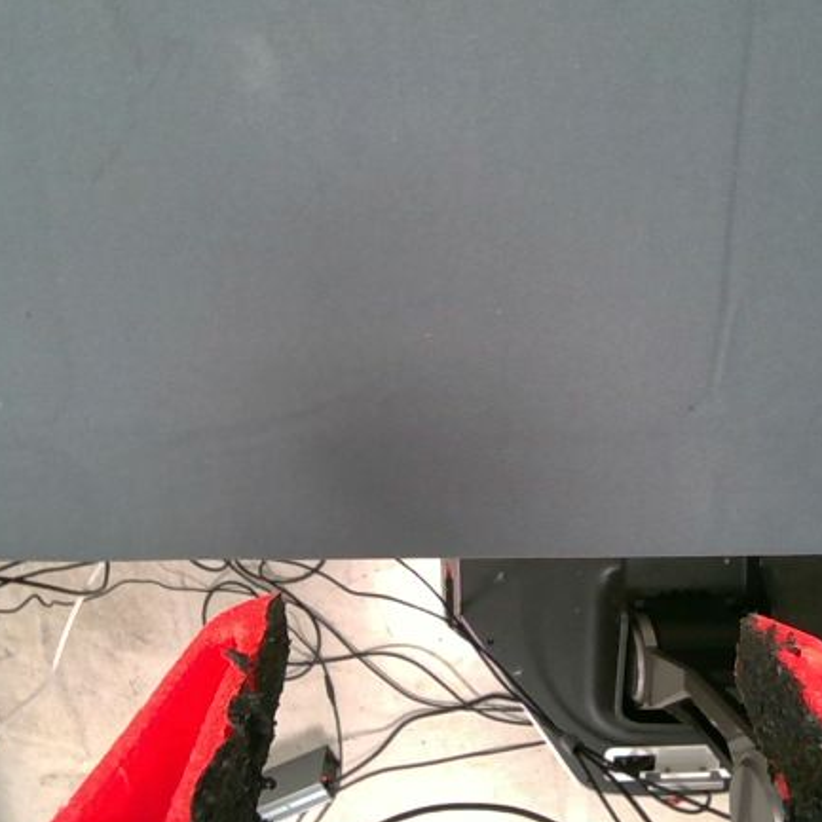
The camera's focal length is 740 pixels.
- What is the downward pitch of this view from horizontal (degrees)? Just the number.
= 75
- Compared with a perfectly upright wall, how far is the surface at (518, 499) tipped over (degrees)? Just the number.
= 90
